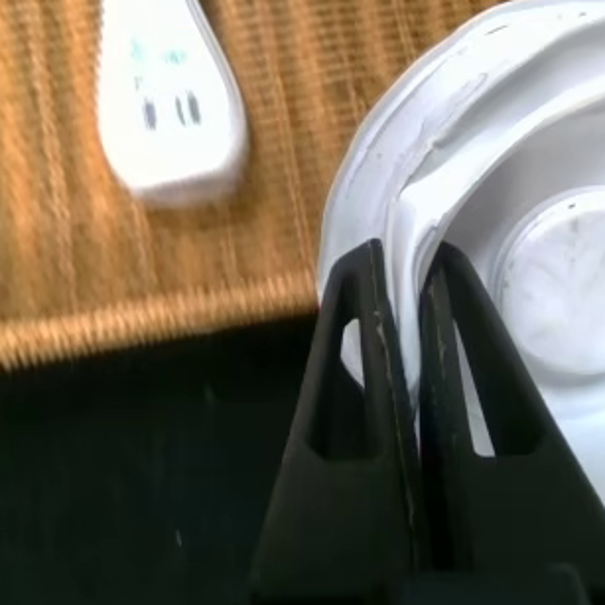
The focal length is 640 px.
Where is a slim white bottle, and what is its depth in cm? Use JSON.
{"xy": [158, 54], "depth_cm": 20.7}
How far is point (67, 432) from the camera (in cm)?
22.6
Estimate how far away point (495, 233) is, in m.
0.130
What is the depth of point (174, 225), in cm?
23.6
